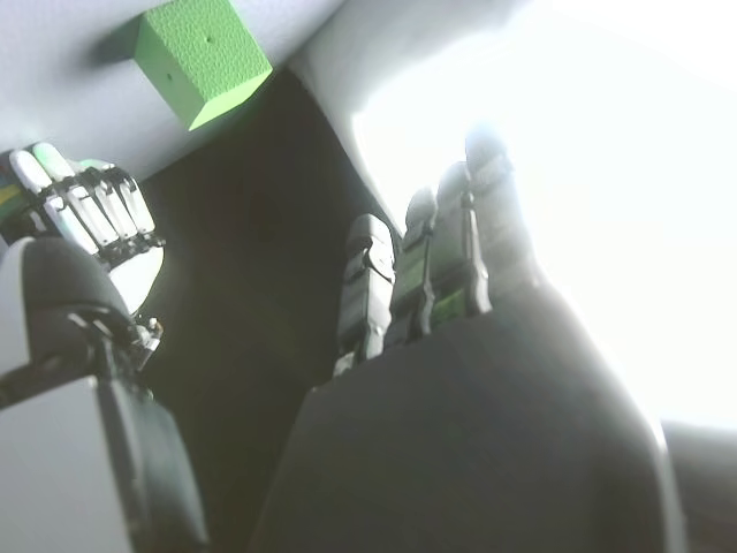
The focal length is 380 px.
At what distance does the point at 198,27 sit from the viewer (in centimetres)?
25.3

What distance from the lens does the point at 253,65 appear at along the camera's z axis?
268 mm

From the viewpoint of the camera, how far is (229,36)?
0.859 ft
